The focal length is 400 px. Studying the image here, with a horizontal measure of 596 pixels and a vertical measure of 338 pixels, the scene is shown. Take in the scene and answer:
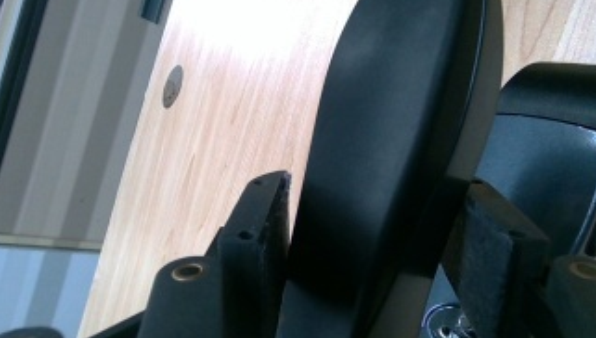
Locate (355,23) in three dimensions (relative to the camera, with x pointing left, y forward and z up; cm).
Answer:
(-1.1, 7.5, 2.7)

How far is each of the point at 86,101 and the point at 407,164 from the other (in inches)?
60.25

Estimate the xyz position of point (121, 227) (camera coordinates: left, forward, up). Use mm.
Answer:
(206, 485, -69)

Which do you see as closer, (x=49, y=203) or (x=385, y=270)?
(x=385, y=270)

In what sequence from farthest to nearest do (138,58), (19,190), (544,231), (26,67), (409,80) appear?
(138,58)
(19,190)
(26,67)
(544,231)
(409,80)

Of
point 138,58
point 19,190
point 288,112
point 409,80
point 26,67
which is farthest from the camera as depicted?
point 138,58

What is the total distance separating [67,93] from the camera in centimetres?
135.6

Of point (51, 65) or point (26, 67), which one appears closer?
point (26, 67)

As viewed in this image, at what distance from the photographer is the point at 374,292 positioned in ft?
0.217

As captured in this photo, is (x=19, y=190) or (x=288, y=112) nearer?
(x=288, y=112)

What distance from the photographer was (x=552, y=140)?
13.4cm

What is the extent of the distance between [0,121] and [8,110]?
0.098 feet

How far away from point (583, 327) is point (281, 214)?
0.188 ft

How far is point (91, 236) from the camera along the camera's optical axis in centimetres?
142.6

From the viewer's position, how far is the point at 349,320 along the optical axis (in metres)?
0.068

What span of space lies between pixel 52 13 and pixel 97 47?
148 millimetres

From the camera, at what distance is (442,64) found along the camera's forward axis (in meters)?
0.061

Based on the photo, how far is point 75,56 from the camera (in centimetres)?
135.6

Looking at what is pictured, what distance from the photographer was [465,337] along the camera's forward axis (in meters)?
0.140

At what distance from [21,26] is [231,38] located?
87.8cm

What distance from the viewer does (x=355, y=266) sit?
2.67 inches

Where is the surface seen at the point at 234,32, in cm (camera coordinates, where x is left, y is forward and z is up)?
(5.6, 36.7, 12.2)

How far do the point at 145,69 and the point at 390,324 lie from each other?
1.591m
